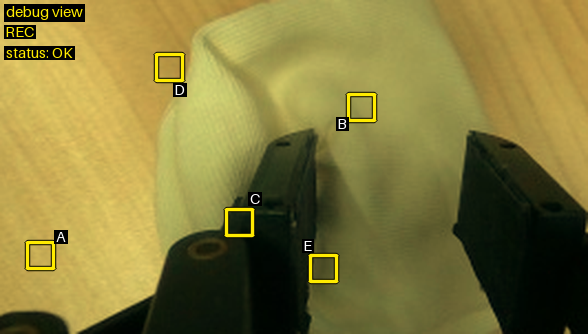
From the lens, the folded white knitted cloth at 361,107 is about 4.2 in away.
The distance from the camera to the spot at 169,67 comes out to 5.0 in.
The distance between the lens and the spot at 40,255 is 5.0 in.
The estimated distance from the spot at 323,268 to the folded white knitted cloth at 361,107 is 1.5 in.
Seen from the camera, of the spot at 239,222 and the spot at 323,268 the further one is the spot at 323,268.
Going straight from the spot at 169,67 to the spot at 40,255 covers 2.2 in.
